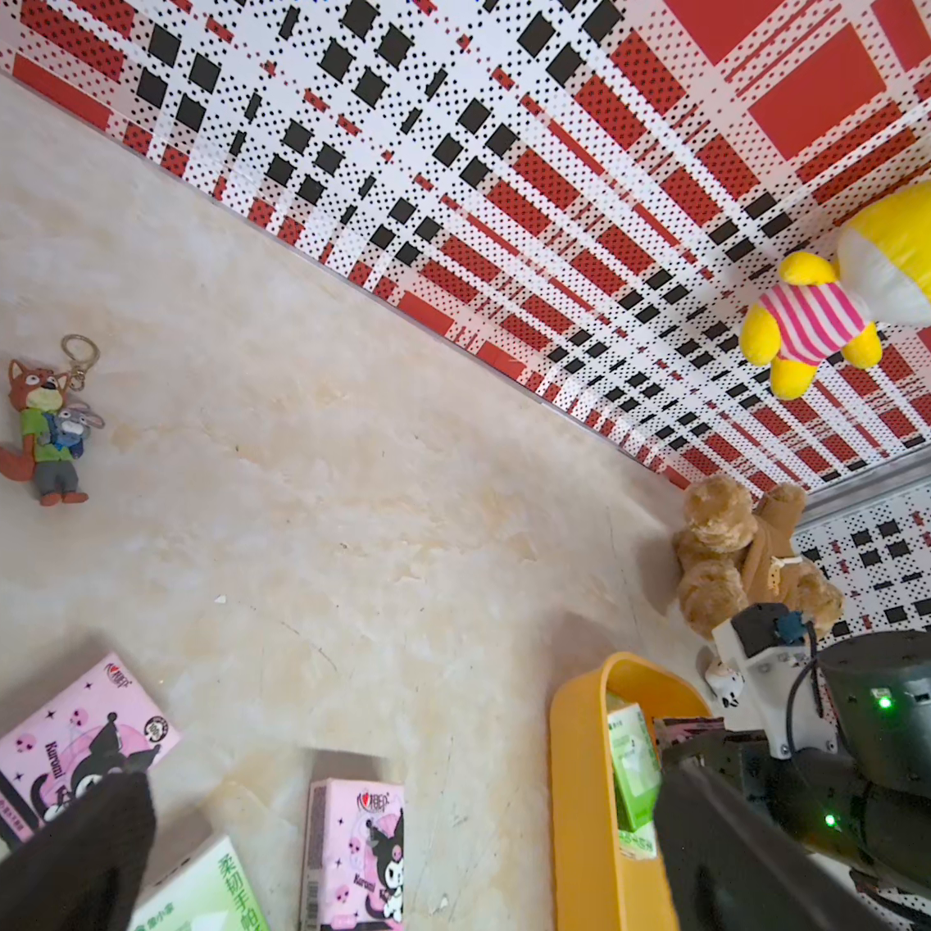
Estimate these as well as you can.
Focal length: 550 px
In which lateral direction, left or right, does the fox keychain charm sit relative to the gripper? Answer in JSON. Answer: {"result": "left"}
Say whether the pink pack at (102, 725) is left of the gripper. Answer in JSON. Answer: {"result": true}
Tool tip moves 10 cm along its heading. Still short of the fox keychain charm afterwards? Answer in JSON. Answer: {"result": true}
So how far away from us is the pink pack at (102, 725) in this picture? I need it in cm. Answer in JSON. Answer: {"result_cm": 25.2}
